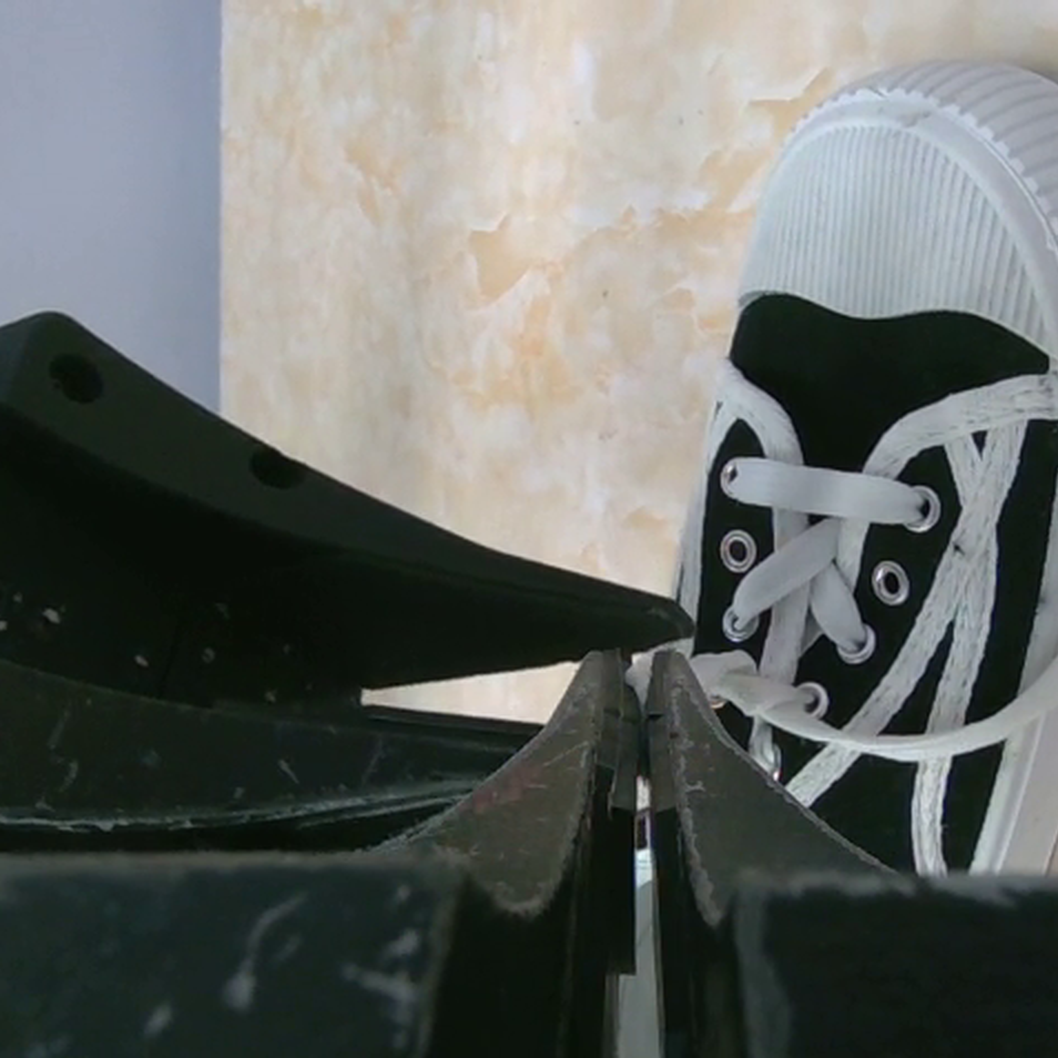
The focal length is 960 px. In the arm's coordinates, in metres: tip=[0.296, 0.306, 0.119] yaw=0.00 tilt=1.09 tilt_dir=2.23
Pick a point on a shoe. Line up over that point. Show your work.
Shoe: at (932, 515)
Spot straight below the gripper: (873, 628)
Offset right in the picture ≈ 0.011 m
Offset up in the picture ≈ 0.022 m
Picture right, in the arm's axes = (cos(yaw), sin(yaw)) = (cos(0.00), sin(0.00)) = (1.000, 0.000)
Picture up, in the arm's axes = (-sin(yaw), cos(yaw)) = (0.000, 1.000)
Move = offset right · picture right + offset up · picture up = 0.011 · (1.000, 0.000) + 0.022 · (0.000, 1.000) = (0.011, 0.022) m
Target = tip + move = (0.296, 0.306) + (0.011, 0.022) = (0.307, 0.328) m
Distance to move = √(0.011² + 0.022²) = 0.025 m
Lined up before the move (within 0.02 m)? 0.025 ≥ 0.02, so no
